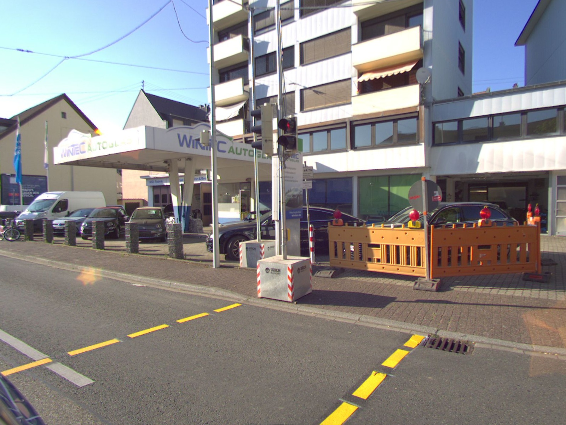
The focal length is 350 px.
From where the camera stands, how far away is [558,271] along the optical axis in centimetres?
745

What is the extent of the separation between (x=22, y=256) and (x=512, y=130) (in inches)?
923

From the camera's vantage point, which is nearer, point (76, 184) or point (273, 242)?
point (273, 242)

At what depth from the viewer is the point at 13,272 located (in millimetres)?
9091

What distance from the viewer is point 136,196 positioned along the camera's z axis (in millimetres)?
51295

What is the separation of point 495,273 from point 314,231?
3.96m

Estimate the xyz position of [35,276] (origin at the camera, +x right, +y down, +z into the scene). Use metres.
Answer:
(-5.97, 1.49, 8.54)

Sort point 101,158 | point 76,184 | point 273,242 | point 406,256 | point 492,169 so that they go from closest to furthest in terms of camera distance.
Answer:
point 406,256 < point 273,242 < point 492,169 < point 101,158 < point 76,184

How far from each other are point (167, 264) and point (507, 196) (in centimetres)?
2276

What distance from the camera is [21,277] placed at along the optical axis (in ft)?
27.1

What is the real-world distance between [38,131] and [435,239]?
133 ft

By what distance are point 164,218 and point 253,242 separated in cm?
889

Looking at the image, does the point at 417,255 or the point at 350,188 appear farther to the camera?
the point at 350,188

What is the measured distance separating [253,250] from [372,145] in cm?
1144

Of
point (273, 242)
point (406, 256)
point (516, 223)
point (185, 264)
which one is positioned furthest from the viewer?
point (185, 264)

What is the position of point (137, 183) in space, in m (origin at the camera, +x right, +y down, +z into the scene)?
(-21.16, -4.12, 51.23)

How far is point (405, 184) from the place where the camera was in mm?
17335

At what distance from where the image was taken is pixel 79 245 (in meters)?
15.1

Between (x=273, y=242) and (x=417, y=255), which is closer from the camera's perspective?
(x=417, y=255)

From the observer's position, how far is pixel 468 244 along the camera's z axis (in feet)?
21.8

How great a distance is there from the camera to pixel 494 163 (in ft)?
49.3

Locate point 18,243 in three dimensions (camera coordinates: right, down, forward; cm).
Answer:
(-1254, 140, 1680)

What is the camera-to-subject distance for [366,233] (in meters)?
7.33
